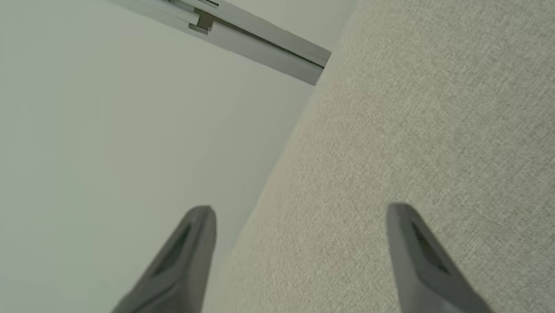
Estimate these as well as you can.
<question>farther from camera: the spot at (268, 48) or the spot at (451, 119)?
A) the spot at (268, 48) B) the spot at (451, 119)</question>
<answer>A) the spot at (268, 48)</answer>
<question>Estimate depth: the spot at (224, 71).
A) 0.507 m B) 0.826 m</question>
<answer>B) 0.826 m</answer>
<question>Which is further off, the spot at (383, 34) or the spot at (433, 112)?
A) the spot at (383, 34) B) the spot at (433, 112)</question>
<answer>A) the spot at (383, 34)</answer>
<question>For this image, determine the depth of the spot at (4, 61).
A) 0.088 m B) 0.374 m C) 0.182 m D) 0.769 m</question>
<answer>D) 0.769 m</answer>
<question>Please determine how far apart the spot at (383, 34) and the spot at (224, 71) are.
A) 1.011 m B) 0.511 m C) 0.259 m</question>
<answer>B) 0.511 m</answer>
